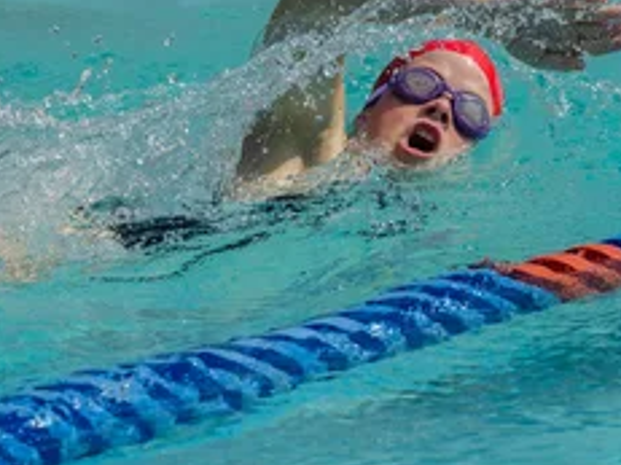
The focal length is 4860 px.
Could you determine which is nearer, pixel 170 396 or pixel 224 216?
pixel 170 396

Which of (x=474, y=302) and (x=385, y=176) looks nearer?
(x=474, y=302)

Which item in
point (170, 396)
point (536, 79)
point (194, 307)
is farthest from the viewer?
point (536, 79)

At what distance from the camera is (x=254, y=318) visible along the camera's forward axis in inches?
305

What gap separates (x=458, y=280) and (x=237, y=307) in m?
0.52

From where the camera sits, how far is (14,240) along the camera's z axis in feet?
27.2

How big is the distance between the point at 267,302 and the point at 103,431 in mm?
1461

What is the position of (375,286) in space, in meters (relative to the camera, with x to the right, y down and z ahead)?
(0.11, 0.09, 8.04)

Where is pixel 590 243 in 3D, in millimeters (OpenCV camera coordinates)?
(481, 19, 8363)

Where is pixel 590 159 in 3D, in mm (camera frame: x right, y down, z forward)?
(549, -142, 9541)

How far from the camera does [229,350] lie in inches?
276

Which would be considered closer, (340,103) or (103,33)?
(340,103)

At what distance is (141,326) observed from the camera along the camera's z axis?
768 cm

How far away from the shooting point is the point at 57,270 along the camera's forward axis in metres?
8.15

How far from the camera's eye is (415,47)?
951 cm

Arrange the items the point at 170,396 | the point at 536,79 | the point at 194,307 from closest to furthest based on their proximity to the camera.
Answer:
the point at 170,396 → the point at 194,307 → the point at 536,79

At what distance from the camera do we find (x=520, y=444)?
667 centimetres

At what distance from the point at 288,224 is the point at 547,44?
75 centimetres

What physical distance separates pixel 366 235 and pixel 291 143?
1.33ft

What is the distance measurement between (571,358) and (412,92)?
148 cm

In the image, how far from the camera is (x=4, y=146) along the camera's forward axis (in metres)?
9.00

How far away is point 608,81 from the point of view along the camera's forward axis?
1032cm

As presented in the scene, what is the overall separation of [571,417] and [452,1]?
1957mm
